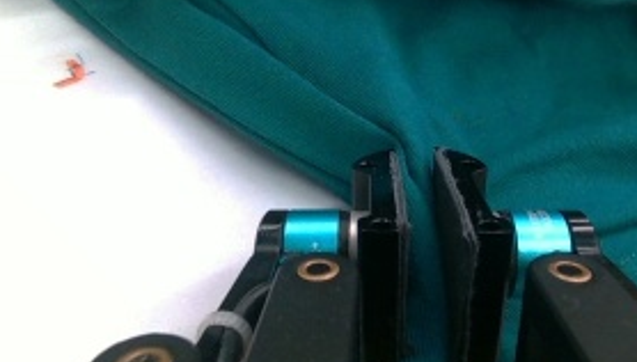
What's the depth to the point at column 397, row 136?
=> The point at column 397, row 136 sits about 111 mm away.
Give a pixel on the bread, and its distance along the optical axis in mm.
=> I'd need a view that shows the bread, and this one doesn't.
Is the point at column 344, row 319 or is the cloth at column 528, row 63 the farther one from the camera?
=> the cloth at column 528, row 63
